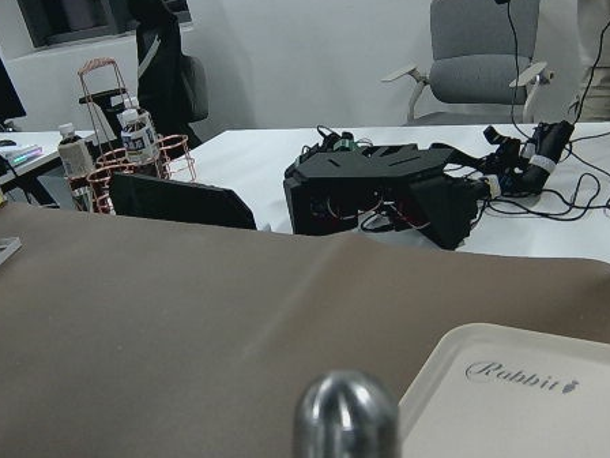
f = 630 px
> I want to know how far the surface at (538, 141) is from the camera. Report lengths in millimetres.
around 1033 millimetres
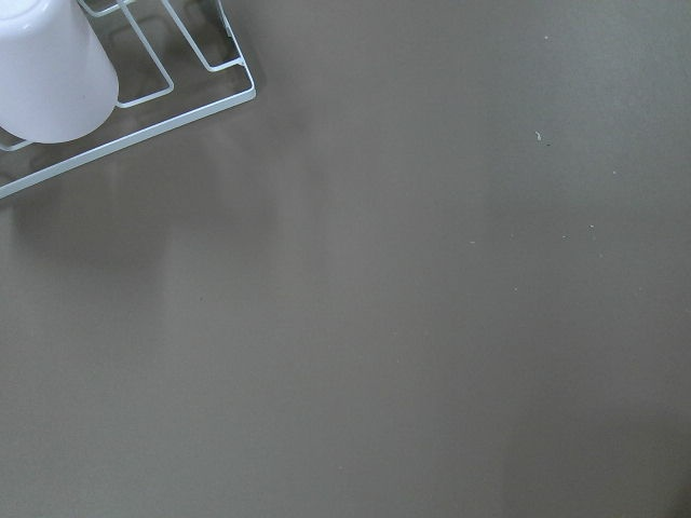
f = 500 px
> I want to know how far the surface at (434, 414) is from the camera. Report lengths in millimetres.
around 378 millimetres
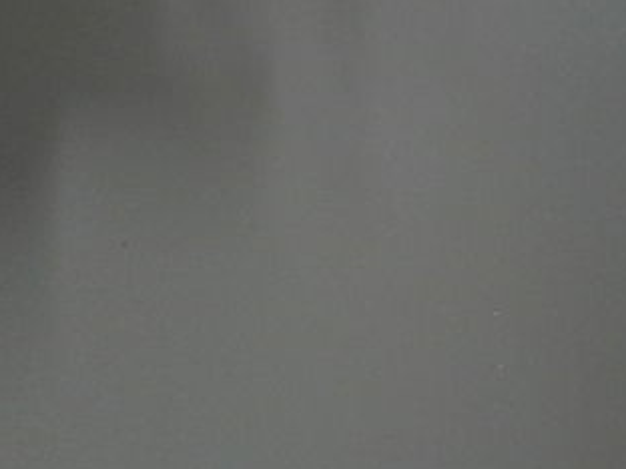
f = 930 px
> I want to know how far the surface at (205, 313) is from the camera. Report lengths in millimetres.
around 372 millimetres
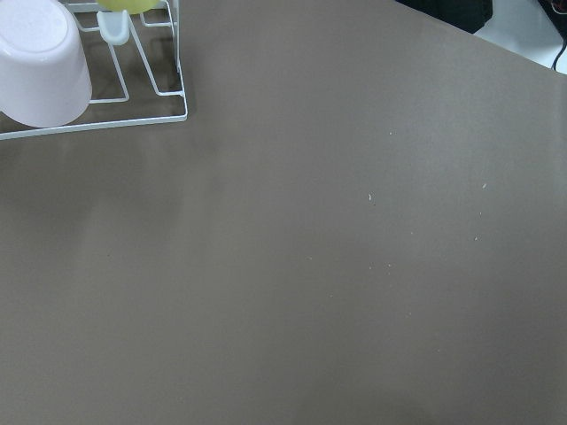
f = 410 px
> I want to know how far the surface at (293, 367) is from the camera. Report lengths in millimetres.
around 442 millimetres
